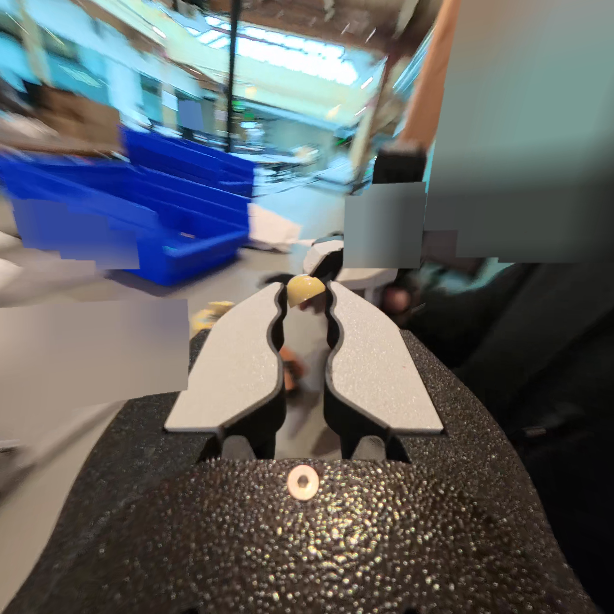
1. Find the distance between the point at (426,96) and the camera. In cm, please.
Approximately 134 centimeters.
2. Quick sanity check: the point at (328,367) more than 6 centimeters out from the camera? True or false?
True.
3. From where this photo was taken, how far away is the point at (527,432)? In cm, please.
Approximately 19 centimeters.
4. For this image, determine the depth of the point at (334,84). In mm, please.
Approximately 4894 millimeters.
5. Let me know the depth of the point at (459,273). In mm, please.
Approximately 855 millimeters.
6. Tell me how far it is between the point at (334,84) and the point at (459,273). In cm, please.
Approximately 576 centimeters.
